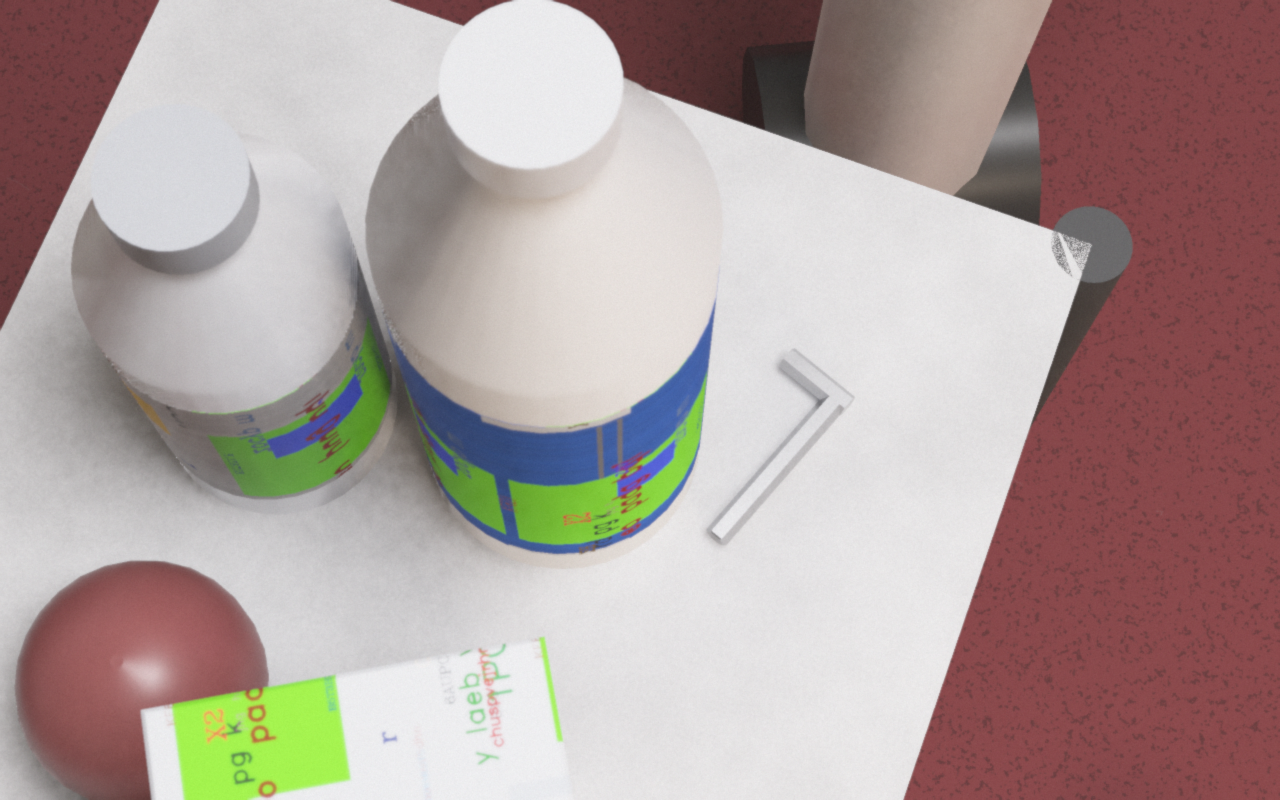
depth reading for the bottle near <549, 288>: 0.408 metres.
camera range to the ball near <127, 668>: 0.502 metres.
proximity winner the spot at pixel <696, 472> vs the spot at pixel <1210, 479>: The spot at pixel <696, 472>.
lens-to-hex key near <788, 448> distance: 0.570 metres.
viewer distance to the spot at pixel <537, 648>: 0.390 metres.
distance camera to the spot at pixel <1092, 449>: 1.076 metres.
